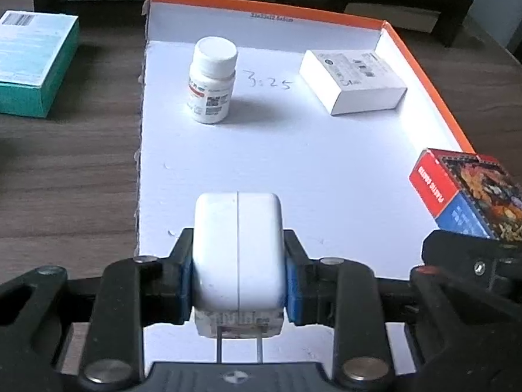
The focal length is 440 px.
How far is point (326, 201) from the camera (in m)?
0.30
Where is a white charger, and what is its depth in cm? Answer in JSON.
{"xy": [238, 250], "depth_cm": 12.3}
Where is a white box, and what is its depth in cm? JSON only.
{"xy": [352, 81], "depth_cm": 35.9}
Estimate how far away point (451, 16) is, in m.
0.50
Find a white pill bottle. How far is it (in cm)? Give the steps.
Pixel: (213, 80)
Opposite edges: (207, 123), (216, 36)
Apparent size = sqrt((216 - 207)^2 + (123 - 36)^2) = 87 px
True size ≈ 6.5 cm
Depth = focal length * true size / apparent size = 440 * 6.5 / 87 = 32.9 cm
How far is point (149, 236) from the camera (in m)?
0.25
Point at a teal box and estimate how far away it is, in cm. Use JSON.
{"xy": [21, 71], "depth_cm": 28.7}
